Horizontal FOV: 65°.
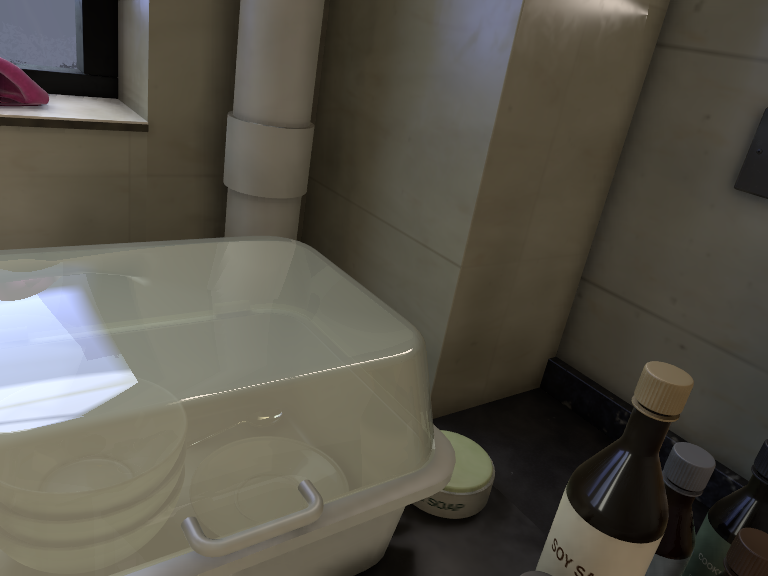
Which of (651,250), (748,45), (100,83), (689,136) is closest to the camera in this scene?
(748,45)

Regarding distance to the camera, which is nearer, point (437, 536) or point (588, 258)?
point (437, 536)

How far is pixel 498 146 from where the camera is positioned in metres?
0.633

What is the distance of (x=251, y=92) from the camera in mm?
740

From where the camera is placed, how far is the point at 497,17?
599 mm

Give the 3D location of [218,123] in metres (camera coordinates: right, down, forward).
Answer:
(-0.224, -0.222, 0.823)

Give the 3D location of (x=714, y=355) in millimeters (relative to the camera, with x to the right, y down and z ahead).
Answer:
(376, 77, 693)

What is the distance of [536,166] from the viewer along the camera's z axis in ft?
2.231

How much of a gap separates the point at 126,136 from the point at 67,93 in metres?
0.152

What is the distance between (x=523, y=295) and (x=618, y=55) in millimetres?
296

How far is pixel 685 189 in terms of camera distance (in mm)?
700

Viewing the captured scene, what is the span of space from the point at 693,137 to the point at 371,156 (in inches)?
15.03

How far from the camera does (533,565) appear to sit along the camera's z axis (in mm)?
578

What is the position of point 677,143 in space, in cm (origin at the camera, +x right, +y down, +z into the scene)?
(33.9, -16.7, 70.2)

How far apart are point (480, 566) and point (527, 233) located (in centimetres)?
36.8

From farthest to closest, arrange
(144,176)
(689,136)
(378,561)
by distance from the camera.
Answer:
(144,176) > (689,136) > (378,561)

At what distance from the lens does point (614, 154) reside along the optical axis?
75.3cm

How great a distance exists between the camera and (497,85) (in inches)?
23.95

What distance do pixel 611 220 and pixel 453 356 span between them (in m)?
0.272

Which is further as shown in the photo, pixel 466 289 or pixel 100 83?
pixel 100 83

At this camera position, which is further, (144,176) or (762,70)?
(144,176)

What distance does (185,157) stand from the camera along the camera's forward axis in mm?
817

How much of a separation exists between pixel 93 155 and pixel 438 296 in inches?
18.04
